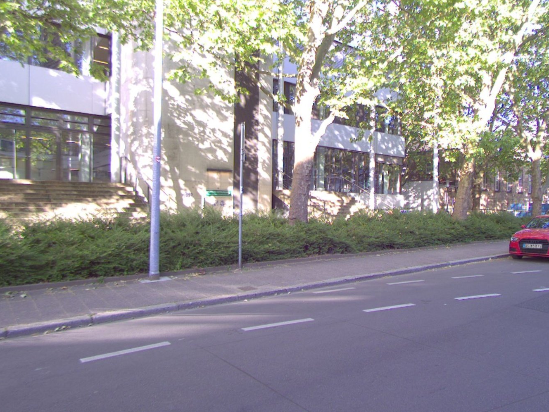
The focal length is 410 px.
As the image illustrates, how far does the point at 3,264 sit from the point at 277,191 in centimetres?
1488

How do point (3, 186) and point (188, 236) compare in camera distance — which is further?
point (3, 186)

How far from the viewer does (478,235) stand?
16.2 metres

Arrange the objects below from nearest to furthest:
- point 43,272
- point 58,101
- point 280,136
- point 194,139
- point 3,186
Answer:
point 43,272 < point 3,186 < point 194,139 < point 58,101 < point 280,136

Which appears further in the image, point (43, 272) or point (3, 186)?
point (3, 186)

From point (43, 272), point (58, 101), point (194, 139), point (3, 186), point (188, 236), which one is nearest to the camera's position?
point (43, 272)

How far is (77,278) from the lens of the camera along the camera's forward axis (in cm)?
753

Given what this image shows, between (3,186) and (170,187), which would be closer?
(3,186)

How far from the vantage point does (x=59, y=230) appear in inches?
322

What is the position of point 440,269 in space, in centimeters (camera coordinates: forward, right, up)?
(1021, 424, -156)

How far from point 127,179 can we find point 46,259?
10176mm

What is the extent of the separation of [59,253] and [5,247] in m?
0.82

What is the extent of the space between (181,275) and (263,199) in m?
11.5

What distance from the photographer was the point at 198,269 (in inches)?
349

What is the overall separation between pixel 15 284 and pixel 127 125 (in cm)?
1129

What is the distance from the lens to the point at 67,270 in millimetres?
7504

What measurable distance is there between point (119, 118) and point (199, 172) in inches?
146

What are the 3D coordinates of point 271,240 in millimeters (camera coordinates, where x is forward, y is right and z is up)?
(10374, -74, -846)

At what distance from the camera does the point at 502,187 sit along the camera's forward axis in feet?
167

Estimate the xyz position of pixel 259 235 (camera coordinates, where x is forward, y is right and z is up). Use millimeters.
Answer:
(10317, -376, -721)

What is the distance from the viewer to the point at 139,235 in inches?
345

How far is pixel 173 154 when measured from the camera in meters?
17.0

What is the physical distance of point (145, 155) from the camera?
16819 millimetres
